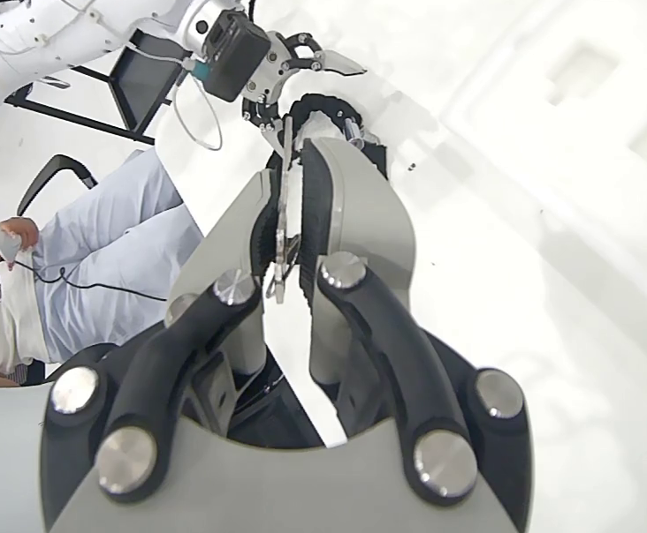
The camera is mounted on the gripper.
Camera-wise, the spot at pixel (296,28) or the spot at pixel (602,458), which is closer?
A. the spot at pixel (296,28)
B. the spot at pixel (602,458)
B. the spot at pixel (602,458)
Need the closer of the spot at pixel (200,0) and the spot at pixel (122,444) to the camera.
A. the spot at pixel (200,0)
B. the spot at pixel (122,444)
B. the spot at pixel (122,444)
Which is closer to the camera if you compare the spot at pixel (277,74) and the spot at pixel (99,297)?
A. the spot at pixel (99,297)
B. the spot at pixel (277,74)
B. the spot at pixel (277,74)
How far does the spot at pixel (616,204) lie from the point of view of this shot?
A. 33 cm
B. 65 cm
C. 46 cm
A. 33 cm
